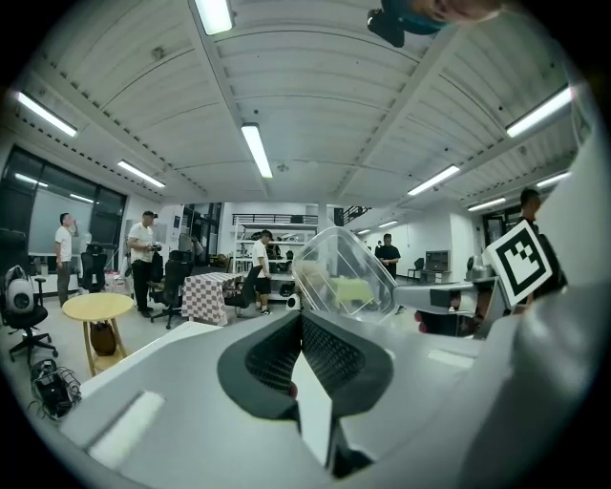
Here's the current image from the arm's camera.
Along the viewing direction, how far away is the ceiling tubes at [256, 149], in metres? Don't guess: give "None" if it isn't shown.
Answer:
1.72
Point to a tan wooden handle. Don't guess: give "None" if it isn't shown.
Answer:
None
Work out how far the point at [185, 141] is from the camera's viewpoint. Report lengths in metres.
Answer:
1.73
How much is the distance from the point at [359, 228] to the point at [178, 287], in metres?
Answer:
6.10
